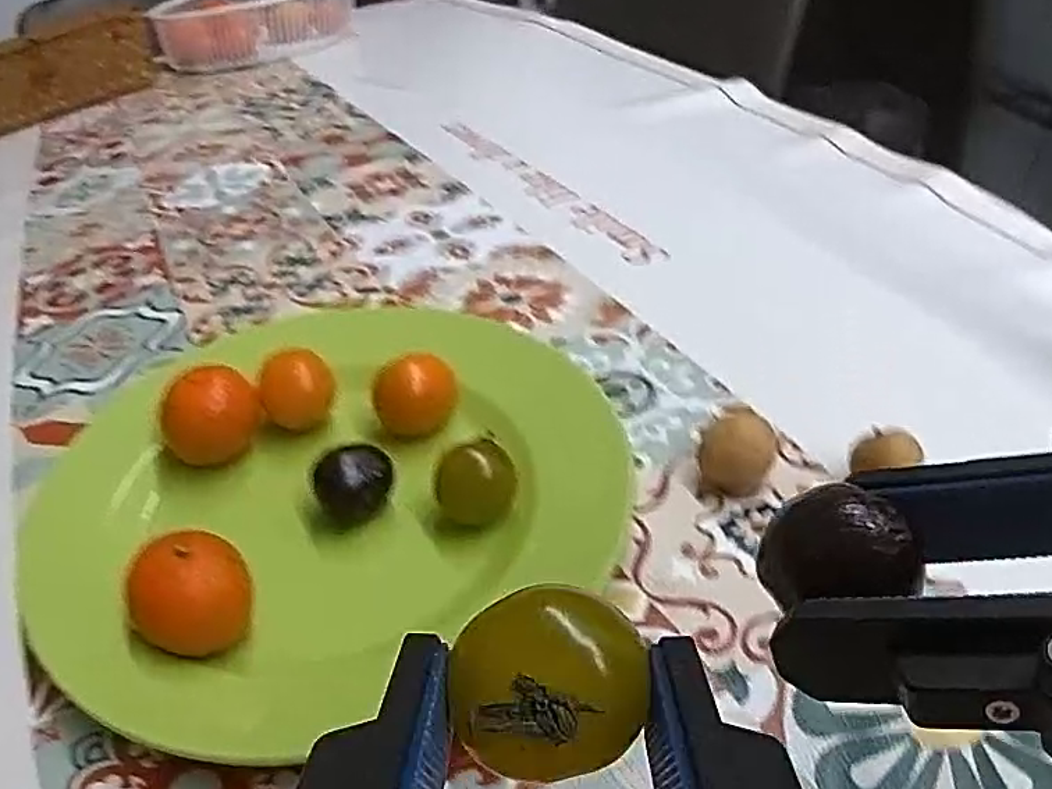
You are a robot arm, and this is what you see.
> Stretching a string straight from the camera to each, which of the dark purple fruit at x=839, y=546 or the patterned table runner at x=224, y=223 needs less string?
the dark purple fruit
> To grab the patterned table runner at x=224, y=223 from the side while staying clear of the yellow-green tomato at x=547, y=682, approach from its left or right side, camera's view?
left
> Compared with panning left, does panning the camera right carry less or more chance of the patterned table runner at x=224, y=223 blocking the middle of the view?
less
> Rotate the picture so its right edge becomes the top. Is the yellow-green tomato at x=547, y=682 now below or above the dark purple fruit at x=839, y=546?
below
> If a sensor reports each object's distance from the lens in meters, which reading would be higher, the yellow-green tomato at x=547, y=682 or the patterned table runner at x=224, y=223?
the patterned table runner
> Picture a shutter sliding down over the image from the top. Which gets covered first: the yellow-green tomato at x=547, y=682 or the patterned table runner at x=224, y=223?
the patterned table runner
